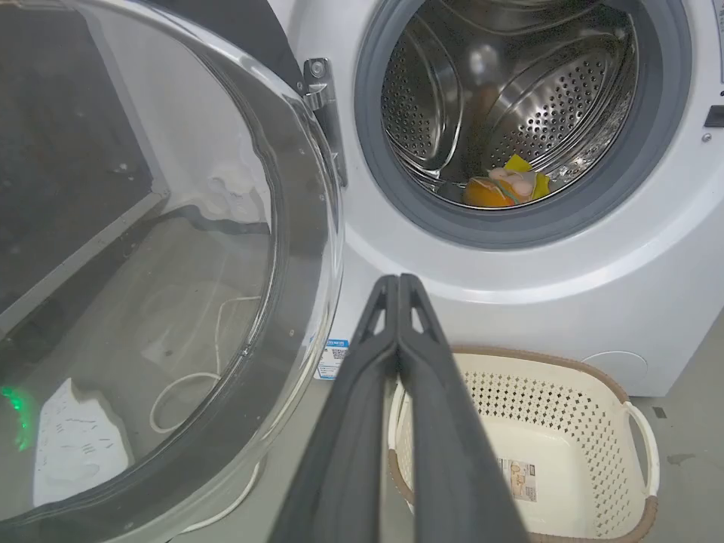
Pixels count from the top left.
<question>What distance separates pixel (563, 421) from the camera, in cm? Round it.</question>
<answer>55 centimeters.</answer>
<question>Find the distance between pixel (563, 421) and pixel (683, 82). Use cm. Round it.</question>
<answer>49 centimeters.</answer>
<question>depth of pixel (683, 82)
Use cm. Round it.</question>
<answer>31 centimeters.</answer>
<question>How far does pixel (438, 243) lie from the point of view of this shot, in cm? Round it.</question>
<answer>49 centimeters.</answer>
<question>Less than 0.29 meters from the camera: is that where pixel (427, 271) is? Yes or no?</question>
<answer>No.</answer>
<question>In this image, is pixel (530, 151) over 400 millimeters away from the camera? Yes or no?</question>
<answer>Yes.</answer>
